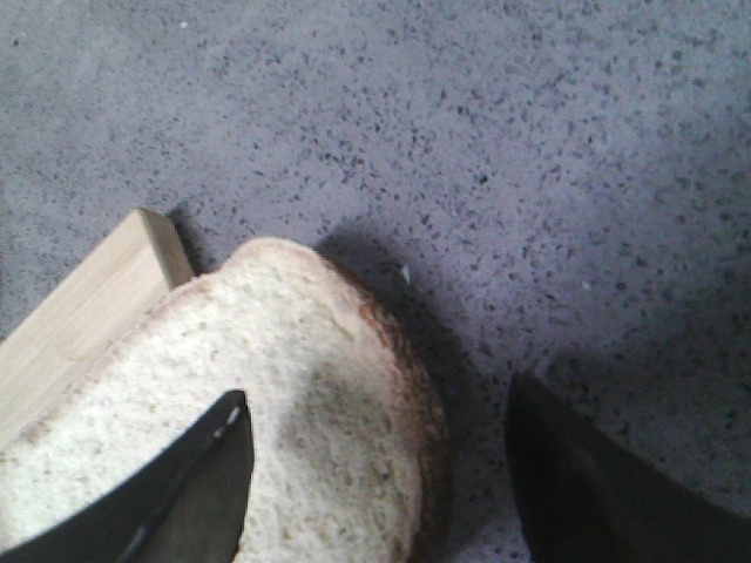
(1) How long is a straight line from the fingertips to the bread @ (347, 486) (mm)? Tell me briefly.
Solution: The bread @ (347, 486) lies roughly 20mm from the fingertips.
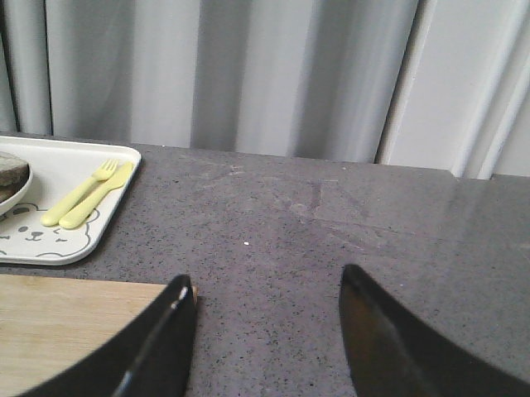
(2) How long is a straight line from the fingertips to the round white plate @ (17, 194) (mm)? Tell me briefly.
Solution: The round white plate @ (17, 194) lies roughly 442mm from the fingertips.
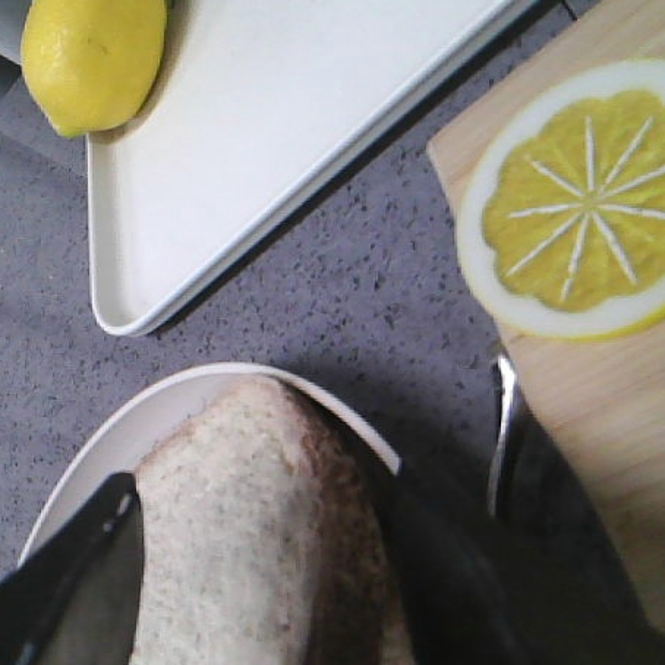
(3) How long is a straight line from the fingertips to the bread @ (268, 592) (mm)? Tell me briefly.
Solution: The bread @ (268, 592) lies roughly 32mm from the fingertips.
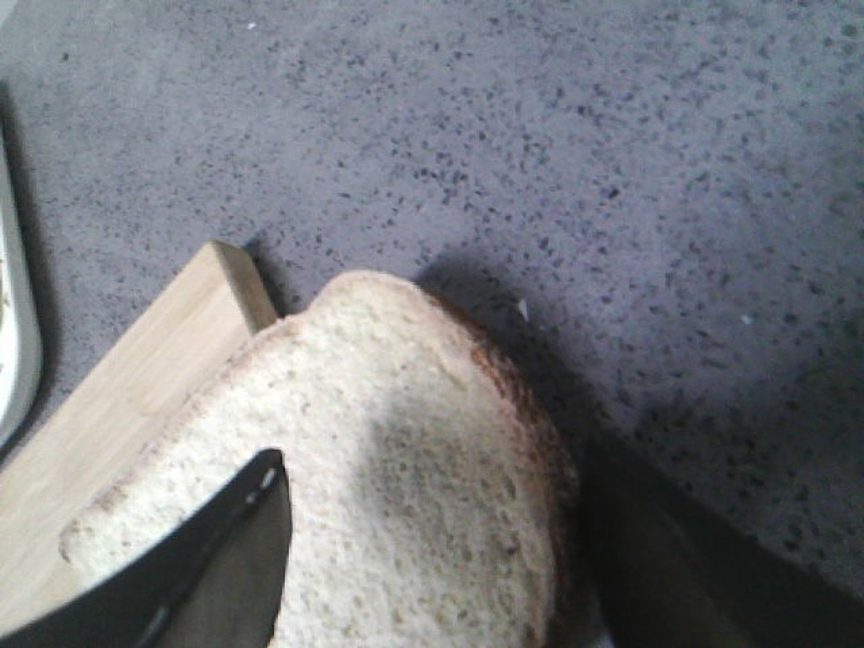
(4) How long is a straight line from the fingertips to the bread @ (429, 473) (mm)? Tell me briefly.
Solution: The bread @ (429, 473) lies roughly 17mm from the fingertips.
